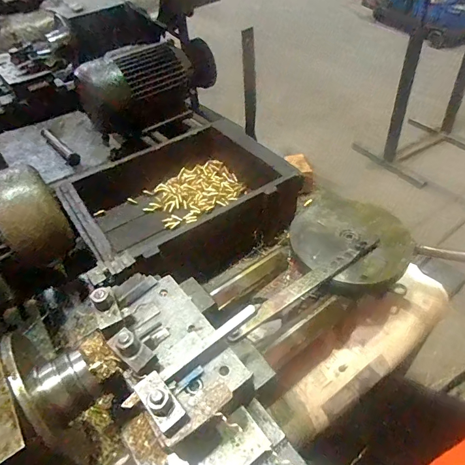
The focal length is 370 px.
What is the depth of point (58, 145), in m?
0.877
